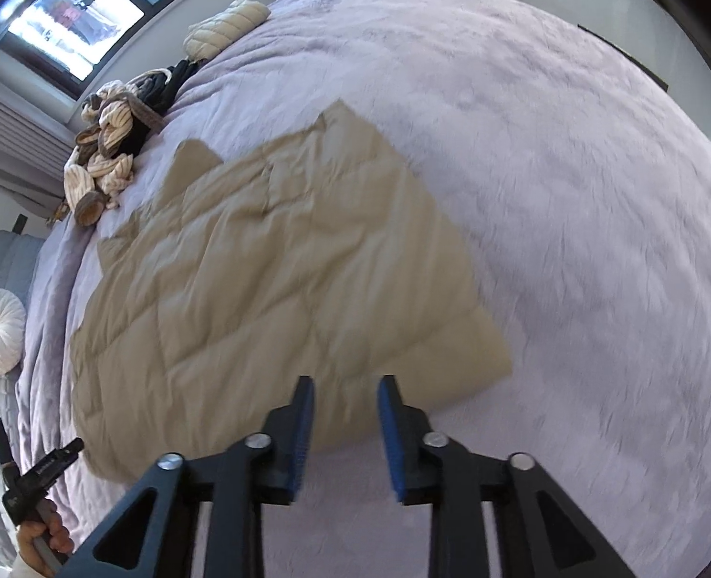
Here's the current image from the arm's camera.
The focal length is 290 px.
The 3D distance between point (422, 508) and point (507, 503) comes to 127 millimetres.
Along the camera's viewing axis, point (162, 272) is 191 millimetres out.
Straight-line distance, point (162, 272) to point (490, 304): 237 millimetres.
The camera's distance to point (309, 109) comes out to 301 millimetres.
In camera coordinates, point (507, 503) has a depth of 53 millimetres.
The estimated distance from point (419, 227) to point (316, 472) is 178 millimetres.
The estimated depth of point (316, 472) from the camera is 179 millimetres.
The range from the camera to point (490, 304) is 175 millimetres.
